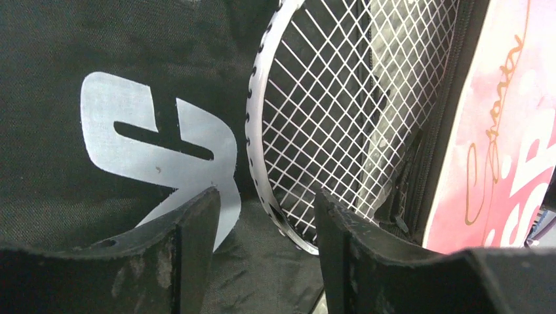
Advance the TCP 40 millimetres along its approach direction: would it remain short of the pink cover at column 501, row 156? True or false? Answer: True.
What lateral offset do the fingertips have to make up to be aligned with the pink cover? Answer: Right by 175 millimetres.
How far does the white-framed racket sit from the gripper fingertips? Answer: 94 millimetres.
